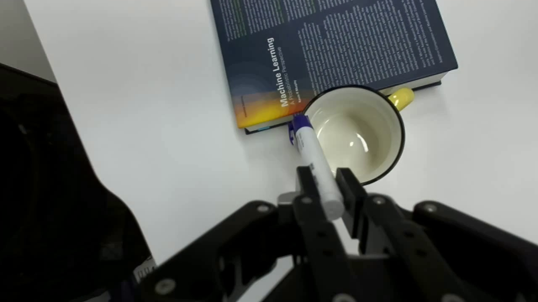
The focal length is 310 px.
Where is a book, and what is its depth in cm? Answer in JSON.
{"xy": [305, 46], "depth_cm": 34.5}
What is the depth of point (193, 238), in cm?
39.7
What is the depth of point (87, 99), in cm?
45.0
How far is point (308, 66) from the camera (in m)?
0.341
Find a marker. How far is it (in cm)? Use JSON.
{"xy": [307, 141], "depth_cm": 20.0}
